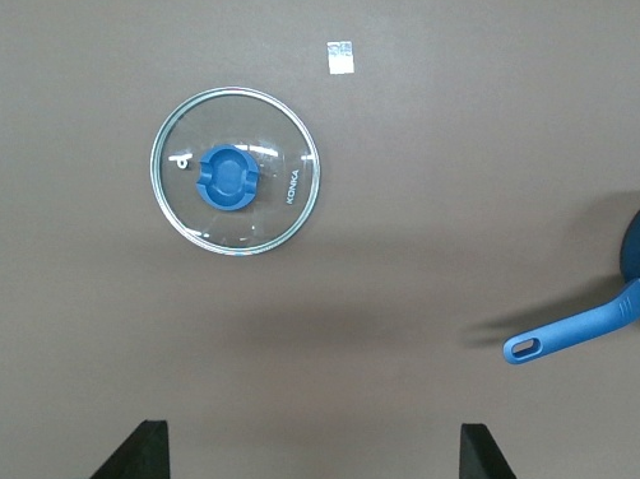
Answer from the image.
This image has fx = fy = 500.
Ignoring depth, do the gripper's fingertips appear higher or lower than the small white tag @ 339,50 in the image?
lower
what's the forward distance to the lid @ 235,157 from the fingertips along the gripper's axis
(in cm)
about 31.1 cm
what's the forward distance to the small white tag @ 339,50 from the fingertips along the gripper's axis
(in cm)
about 35.1 cm
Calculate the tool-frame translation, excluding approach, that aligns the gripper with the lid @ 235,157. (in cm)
9.6 cm to the left, 11.9 cm up
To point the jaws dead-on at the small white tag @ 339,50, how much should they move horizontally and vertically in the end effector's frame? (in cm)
0.1 cm to the right, 22.9 cm up
